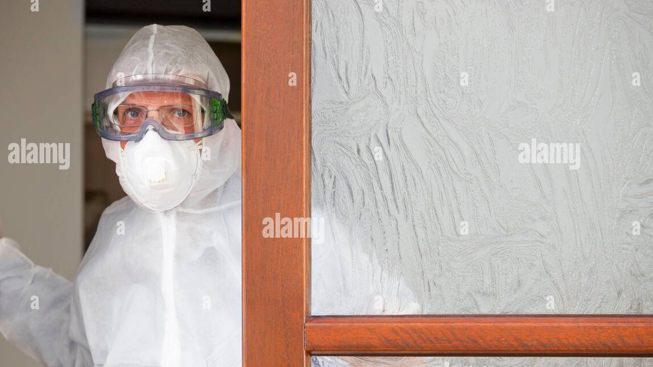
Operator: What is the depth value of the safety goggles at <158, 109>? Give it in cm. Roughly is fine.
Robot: around 110 cm
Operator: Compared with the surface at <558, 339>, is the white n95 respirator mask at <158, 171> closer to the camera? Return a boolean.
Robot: false
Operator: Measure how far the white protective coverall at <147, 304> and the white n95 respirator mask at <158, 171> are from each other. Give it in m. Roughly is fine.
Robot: around 0.18 m
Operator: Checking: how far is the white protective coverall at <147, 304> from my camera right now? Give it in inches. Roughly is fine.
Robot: around 44 in
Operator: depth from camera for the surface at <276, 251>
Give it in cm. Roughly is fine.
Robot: around 86 cm
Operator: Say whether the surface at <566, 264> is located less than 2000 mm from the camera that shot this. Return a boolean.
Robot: true
